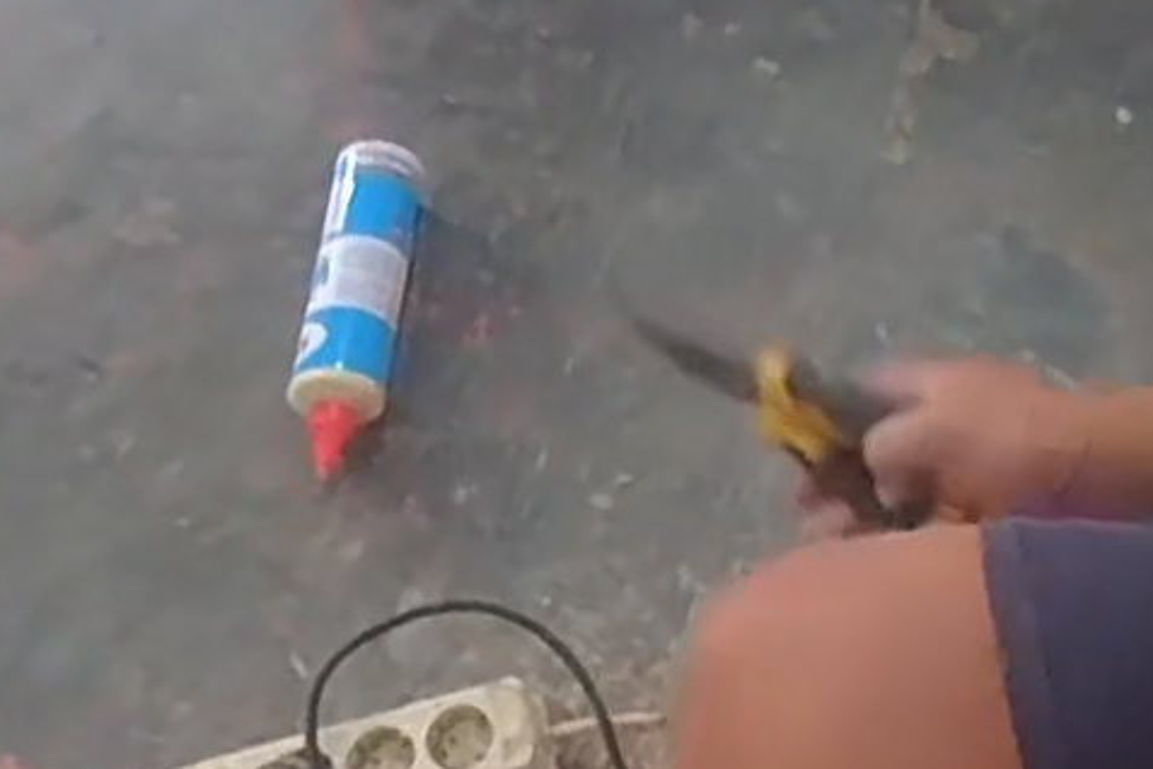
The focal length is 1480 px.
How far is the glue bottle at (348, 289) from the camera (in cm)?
105.8
